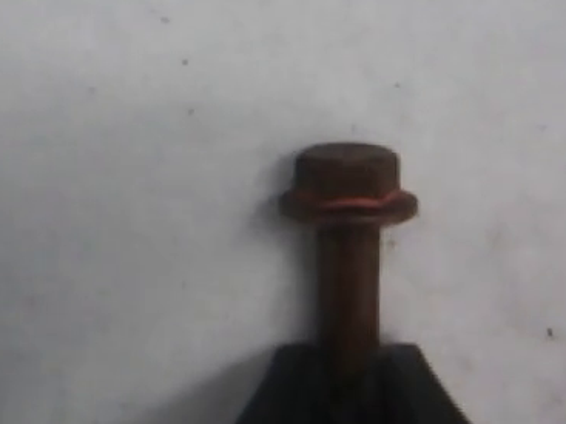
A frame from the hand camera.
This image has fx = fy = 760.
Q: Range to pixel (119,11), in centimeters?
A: The camera sees pixel (119,11) at a depth of 10.8cm.
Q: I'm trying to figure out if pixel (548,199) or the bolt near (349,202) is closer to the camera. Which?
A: The nearer to the camera, of pixel (548,199) and the bolt near (349,202), is the bolt near (349,202).
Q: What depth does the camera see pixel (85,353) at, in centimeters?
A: Pixel (85,353) sits 11.6cm from the camera.
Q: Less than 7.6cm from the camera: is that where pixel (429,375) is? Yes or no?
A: no
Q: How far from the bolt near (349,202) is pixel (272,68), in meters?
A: The real-world distance between pixel (272,68) and the bolt near (349,202) is approximately 0.025m.
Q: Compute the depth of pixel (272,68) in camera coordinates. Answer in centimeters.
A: From the viewpoint of this photo, pixel (272,68) is 11.3cm away.
